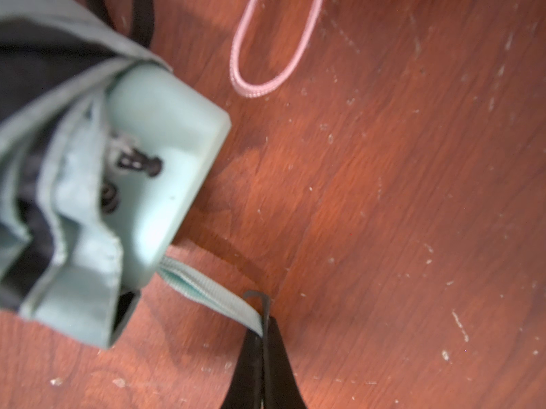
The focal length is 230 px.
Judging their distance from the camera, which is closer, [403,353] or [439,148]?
[439,148]

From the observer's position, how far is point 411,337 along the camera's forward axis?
0.106 metres

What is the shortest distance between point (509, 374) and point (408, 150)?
4.80 inches

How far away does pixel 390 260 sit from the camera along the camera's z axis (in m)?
0.095

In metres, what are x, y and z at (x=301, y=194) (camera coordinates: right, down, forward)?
(0.010, -0.004, 0.085)

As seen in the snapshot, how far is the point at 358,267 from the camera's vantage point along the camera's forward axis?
3.73 inches

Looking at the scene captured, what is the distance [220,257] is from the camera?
88 millimetres

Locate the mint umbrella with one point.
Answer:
[168, 141]

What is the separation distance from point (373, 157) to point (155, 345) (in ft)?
0.362

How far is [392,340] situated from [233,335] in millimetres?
71

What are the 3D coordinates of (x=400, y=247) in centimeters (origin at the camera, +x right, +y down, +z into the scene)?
(5.2, 1.6, 9.5)

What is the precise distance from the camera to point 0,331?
8.7 cm

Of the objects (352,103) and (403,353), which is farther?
(403,353)

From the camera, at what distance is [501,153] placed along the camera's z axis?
8.9cm

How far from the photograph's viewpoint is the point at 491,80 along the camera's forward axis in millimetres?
83

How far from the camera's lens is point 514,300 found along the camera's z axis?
0.349ft

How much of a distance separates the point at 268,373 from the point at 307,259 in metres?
0.038
